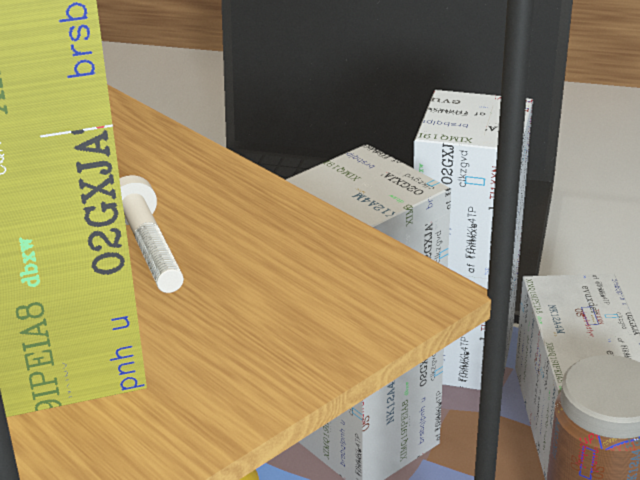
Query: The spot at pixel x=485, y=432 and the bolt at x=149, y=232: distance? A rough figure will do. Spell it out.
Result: Eighteen centimetres
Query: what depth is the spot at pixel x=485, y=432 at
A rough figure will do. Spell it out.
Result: Fifty-five centimetres
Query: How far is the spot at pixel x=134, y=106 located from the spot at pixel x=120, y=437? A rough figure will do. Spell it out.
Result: Twenty-eight centimetres
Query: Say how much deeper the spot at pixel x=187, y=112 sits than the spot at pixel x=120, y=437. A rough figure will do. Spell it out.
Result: Seventy-seven centimetres
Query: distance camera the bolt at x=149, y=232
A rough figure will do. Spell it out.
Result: Fifty-three centimetres
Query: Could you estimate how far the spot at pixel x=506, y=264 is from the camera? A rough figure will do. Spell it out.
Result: Fifty centimetres
